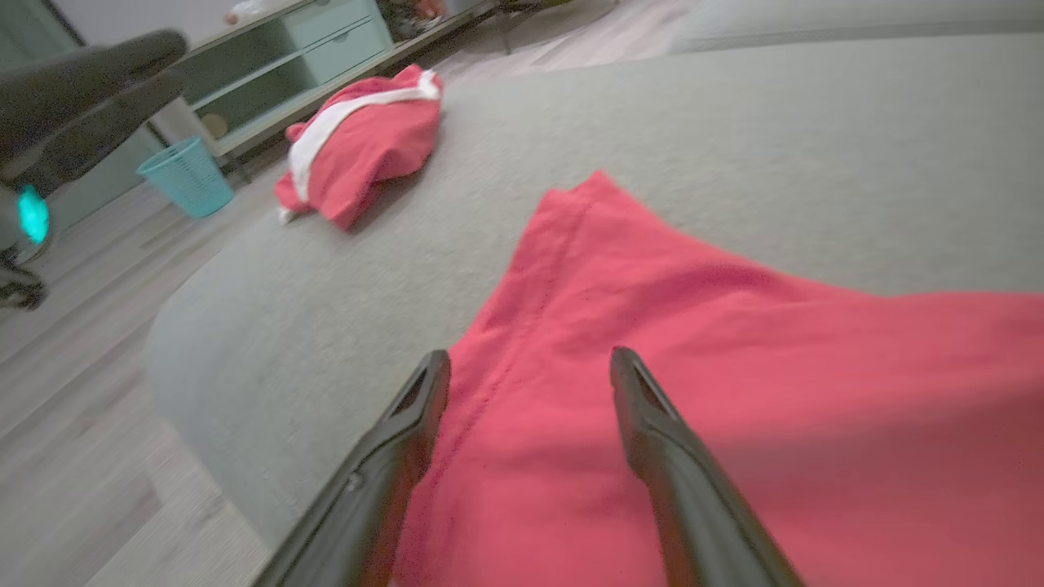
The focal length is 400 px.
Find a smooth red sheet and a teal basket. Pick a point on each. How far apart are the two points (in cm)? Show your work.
Smooth red sheet: pixel (733, 325), depth ≈ 11.6 cm
Teal basket: pixel (188, 175), depth ≈ 144.9 cm
Offset across the image ≈ 141.3 cm
Depth offset = 144.9 − 11.6 = 133.3 cm
Distance = √(offset across the image² + depth offset²) = √(141.3² + 133.3²) = 194.3 cm
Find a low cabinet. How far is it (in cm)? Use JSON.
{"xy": [285, 56], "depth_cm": 168.5}
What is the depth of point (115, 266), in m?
1.474
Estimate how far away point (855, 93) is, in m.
0.209
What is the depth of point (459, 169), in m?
0.292
